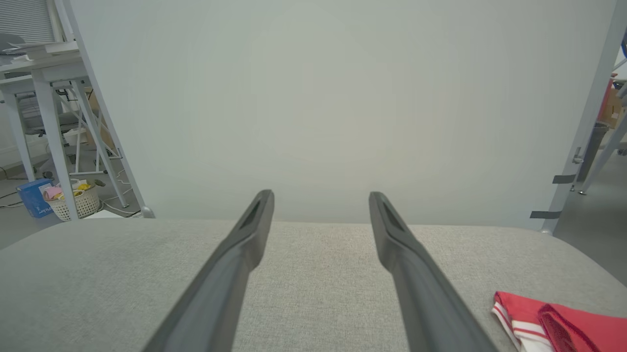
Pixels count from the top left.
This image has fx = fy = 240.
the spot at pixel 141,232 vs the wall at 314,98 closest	the spot at pixel 141,232
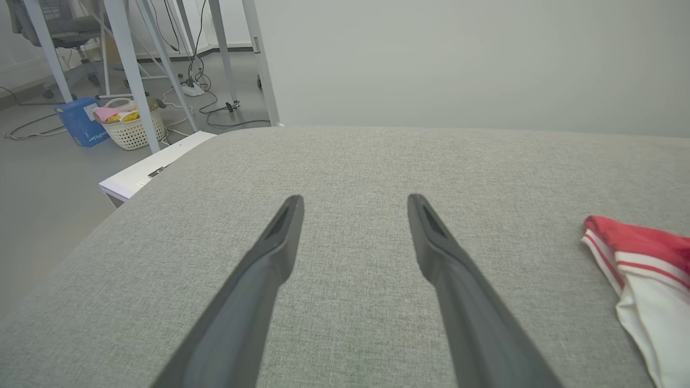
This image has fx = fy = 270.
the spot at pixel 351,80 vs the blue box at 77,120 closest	the spot at pixel 351,80
